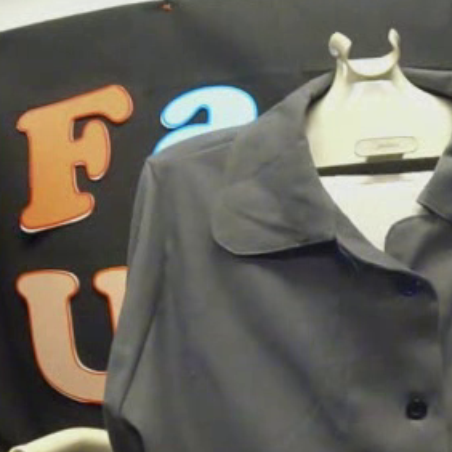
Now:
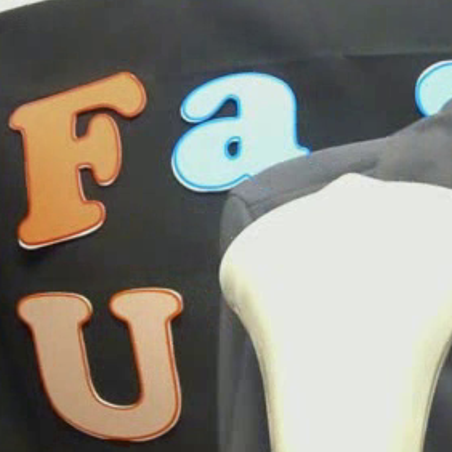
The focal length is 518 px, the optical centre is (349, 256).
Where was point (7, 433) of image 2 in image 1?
[0, 397]
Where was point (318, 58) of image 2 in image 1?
[278, 74]
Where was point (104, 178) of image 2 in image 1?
[95, 174]
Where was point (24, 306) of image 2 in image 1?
[22, 282]
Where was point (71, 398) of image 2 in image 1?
[57, 364]
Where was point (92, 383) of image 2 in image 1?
[75, 351]
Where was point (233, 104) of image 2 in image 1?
[204, 113]
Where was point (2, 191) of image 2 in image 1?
[7, 183]
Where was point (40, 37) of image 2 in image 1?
[46, 51]
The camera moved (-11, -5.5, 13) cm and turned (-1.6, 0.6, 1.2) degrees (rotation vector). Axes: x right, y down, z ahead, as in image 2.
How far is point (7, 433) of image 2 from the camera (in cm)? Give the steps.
In image 1: (0, 397)
Lens distortion: too large to triangulate
Depth ≈ 84.5 cm
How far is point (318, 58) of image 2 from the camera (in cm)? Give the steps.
In image 1: (278, 74)
Lens distortion: too large to triangulate
Depth ≈ 88.4 cm
